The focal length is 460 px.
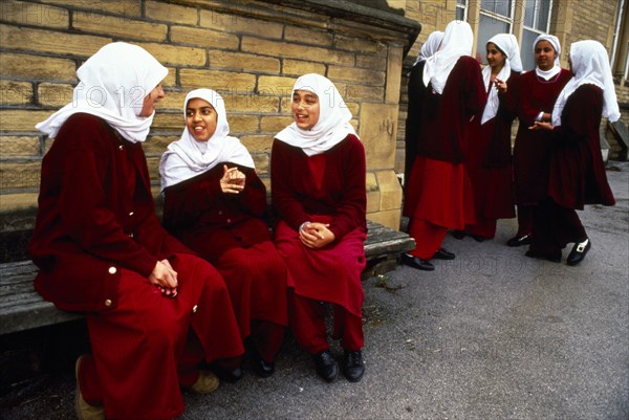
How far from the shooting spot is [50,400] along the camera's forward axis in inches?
85.2

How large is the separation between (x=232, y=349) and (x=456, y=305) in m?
1.84

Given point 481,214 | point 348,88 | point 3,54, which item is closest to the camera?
point 3,54

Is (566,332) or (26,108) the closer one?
(26,108)

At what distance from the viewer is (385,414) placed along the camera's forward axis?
218cm

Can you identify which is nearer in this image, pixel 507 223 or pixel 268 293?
pixel 268 293

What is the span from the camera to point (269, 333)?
7.95 feet

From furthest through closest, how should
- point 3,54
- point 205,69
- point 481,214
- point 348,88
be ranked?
point 481,214 > point 348,88 > point 205,69 > point 3,54

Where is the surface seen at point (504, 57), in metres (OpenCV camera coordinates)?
(1.84, -1.48, 4.47)

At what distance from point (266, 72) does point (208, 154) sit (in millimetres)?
908

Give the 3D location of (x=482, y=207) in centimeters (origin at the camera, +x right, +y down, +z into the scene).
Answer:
(175, -2, 481)

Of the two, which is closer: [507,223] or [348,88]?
[348,88]

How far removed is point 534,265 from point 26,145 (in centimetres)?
404

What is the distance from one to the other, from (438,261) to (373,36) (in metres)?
2.06

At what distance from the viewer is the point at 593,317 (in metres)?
3.25

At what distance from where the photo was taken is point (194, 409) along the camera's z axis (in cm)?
216

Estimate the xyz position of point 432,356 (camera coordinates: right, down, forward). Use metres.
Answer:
(0.68, 0.85, 2.68)

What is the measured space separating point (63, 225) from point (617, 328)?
338cm

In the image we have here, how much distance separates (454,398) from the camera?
7.57 feet

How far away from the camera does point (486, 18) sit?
739 cm

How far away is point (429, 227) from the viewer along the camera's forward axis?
4.11 meters

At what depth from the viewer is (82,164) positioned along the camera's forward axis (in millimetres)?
1836

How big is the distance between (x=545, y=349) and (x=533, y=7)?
306 inches
